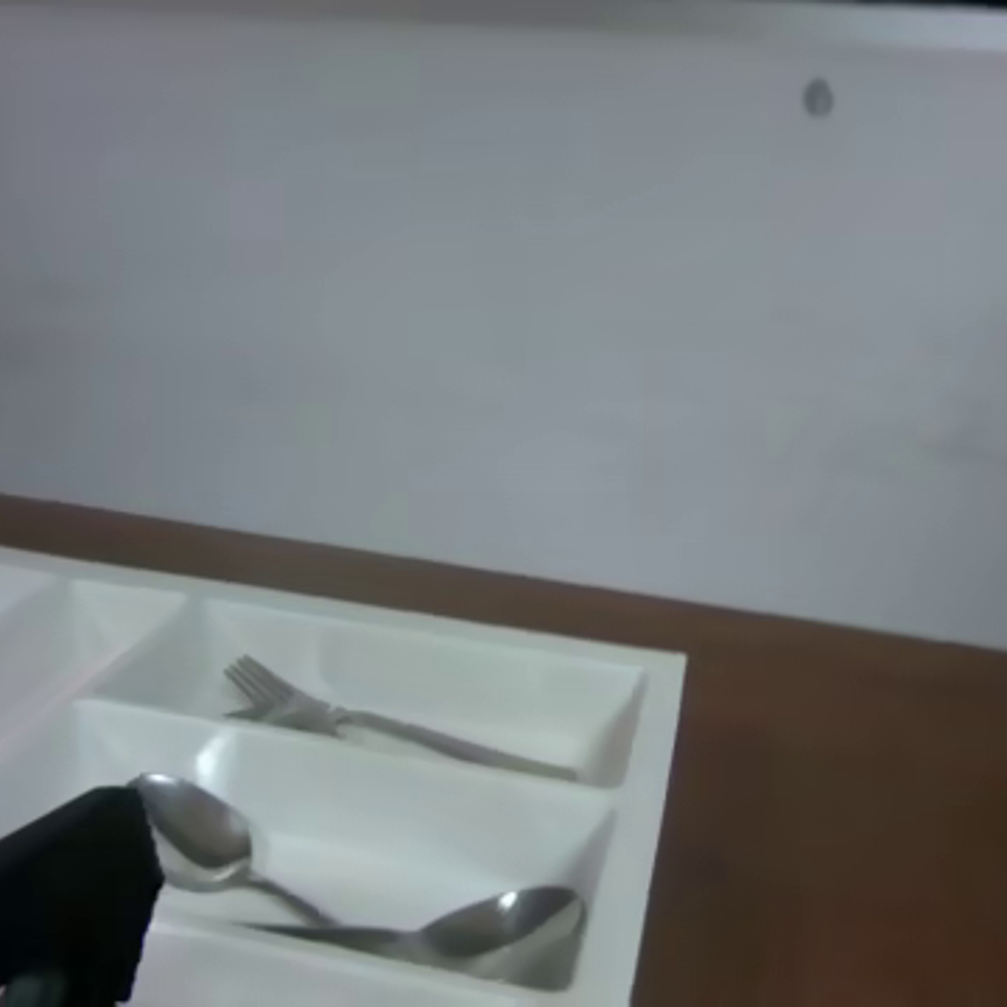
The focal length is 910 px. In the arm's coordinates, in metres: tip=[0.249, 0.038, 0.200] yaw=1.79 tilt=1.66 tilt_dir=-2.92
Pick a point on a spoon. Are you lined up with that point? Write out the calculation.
Spoon: at (490, 941)
Going straight down, the gripper lands: below the image
Error right in the image ≈ -0.017 m
Error up in the image ≈ 0.176 m
Image right, in the arm's axes = (cos(yaw), sin(yaw)) = (cos(1.79), sin(1.79)) = (-0.217, 0.976)
Image up, in the arm's axes = (-sin(yaw), cos(yaw)) = (-0.976, -0.217)
Move = error right × image right + error up × image up = -0.017 × (-0.217, 0.976) + 0.176 × (-0.976, -0.217) = (-0.168, -0.055) m
New position = tip + move = (0.249, 0.038) + (-0.168, -0.055) = (0.081, -0.017) m
Distance to move = √((-0.168)² + (-0.055)²) = 0.177 m
Lined up (within 0.02 m)? 0.177 ≥ 0.02, so no
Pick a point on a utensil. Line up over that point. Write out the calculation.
Utensil: at (200, 823)
Going straight down, the gripper lands: below the image
Error right in the image ≈ -0.143 m
Error up in the image ≈ 0.229 m
Image right, in the arm's axes = (cos(yaw), sin(yaw)) = (cos(1.79), sin(1.79)) = (-0.217, 0.976)
Image up, in the arm's axes = (-sin(yaw), cos(yaw)) = (-0.976, -0.217)
Move = error right × image right + error up × image up = -0.143 × (-0.217, 0.976) + 0.229 × (-0.976, -0.217) = (-0.192, -0.189) m
New position = tip + move = (0.249, 0.038) + (-0.192, -0.189) = (0.057, -0.151) m
Distance to move = √((-0.192)² + (-0.189)²) = 0.269 m
Lined up before the move (within 0.02 m)? 0.269 ≥ 0.02, so no
